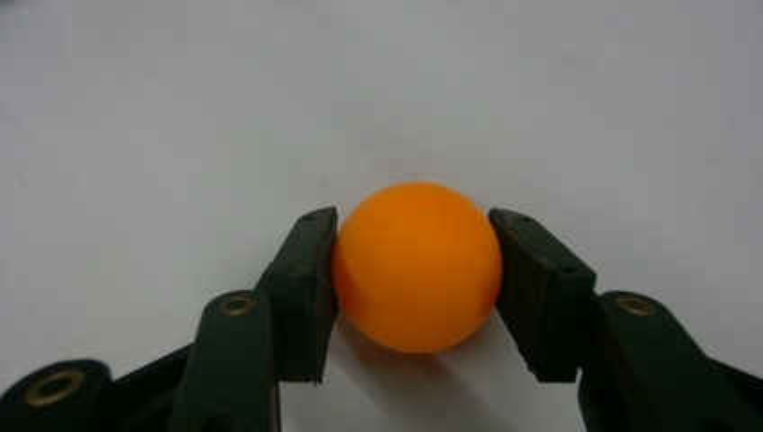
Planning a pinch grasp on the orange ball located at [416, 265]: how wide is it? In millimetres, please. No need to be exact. 33 mm
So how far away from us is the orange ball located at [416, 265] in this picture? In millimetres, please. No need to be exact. 66 mm
